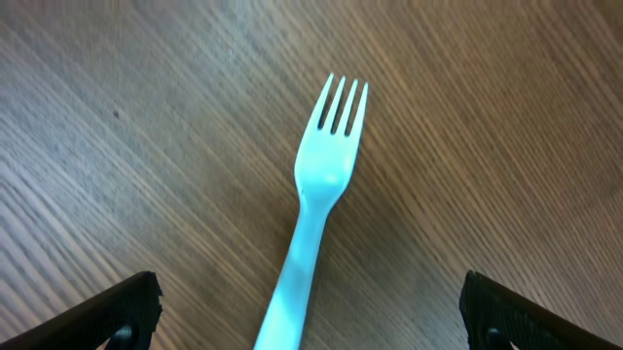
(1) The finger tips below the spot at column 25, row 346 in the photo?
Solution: No.
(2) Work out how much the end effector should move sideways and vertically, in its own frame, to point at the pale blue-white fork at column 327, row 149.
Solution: 0.8 cm right / 2.2 cm up.
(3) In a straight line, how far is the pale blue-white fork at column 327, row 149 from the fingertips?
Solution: 6.3 cm.
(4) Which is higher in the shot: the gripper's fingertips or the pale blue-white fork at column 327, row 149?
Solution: The pale blue-white fork at column 327, row 149.
